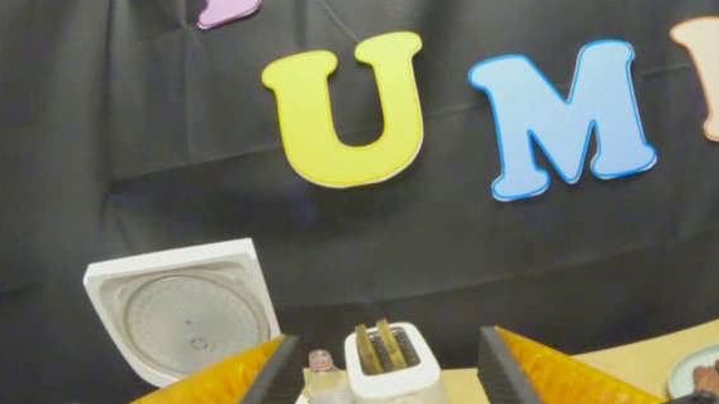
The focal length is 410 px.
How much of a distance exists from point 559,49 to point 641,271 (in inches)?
22.63

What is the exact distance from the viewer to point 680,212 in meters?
0.655

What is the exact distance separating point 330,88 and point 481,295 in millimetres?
604

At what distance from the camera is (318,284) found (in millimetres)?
892

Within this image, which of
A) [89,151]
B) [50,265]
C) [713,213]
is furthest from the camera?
[89,151]

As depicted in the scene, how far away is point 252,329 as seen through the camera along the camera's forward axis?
22.07 inches

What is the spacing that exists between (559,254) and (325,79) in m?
0.655

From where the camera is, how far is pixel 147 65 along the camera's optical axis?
37.13 inches

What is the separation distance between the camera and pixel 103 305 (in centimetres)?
46.7

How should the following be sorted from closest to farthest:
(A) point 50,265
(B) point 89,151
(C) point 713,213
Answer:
(C) point 713,213 → (A) point 50,265 → (B) point 89,151

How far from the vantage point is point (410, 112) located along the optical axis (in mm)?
791

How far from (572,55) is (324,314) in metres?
0.845

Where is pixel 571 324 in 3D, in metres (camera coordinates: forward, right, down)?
(0.770, 0.463, 0.325)

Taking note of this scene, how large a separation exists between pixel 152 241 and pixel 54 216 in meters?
0.284

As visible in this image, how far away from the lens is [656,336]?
708 mm

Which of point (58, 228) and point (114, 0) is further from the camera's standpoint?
point (114, 0)

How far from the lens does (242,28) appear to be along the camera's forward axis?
2.871ft

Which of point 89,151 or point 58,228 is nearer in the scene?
point 58,228

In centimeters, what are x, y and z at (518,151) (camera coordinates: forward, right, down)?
(74.9, 31.8, -11.0)

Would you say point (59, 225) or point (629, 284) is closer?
point (629, 284)

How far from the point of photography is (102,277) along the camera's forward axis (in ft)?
1.496

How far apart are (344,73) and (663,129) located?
2.324ft

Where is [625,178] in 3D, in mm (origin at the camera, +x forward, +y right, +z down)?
(691, 543, -39)
